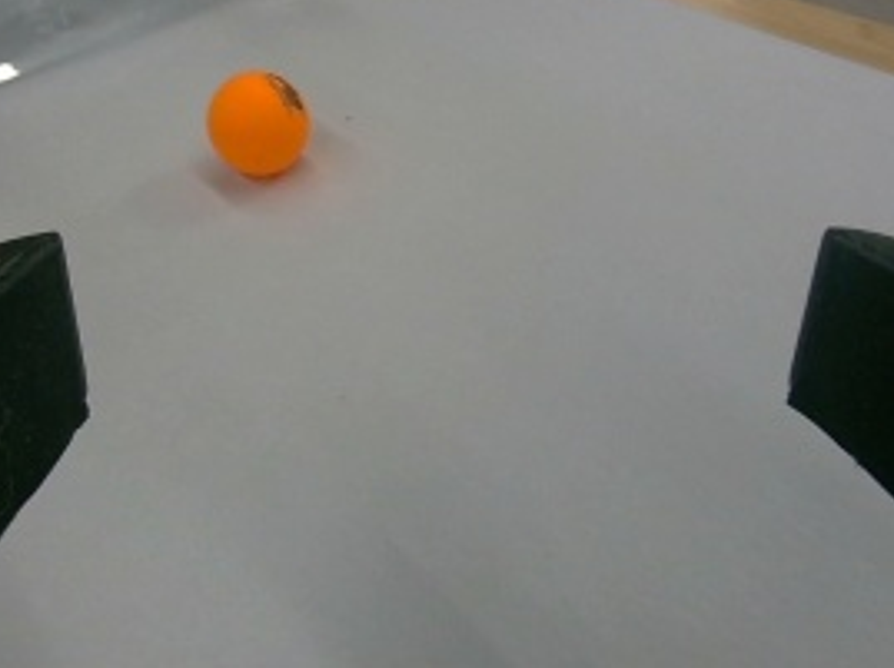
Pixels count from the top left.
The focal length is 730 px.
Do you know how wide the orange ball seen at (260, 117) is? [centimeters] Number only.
4.0
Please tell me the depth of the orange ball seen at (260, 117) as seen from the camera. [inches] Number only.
10.7
